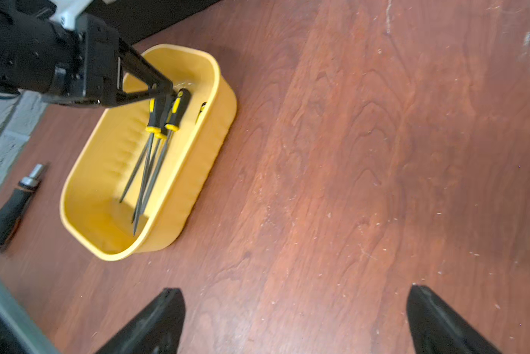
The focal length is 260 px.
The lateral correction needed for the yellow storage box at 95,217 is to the left.
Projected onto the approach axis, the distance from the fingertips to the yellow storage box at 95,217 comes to twenty-one centimetres.
